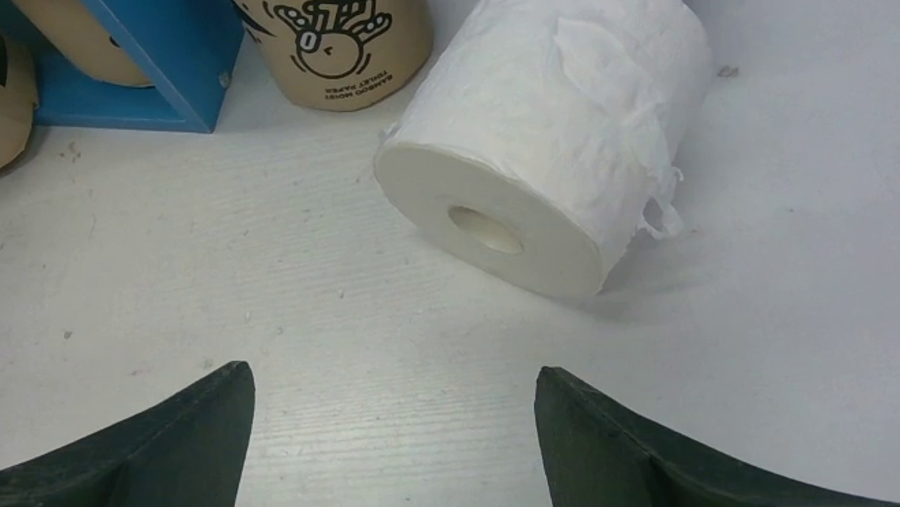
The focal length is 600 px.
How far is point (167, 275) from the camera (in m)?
0.342
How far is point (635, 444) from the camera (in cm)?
9.1
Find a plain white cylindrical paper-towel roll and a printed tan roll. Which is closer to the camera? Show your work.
Plain white cylindrical paper-towel roll: at (530, 146), depth ≈ 20.4 cm
Printed tan roll: at (73, 25), depth ≈ 32.9 cm
Compare the depths: 20.4 < 32.9
Closer to the camera: plain white cylindrical paper-towel roll
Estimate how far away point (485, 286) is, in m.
0.304
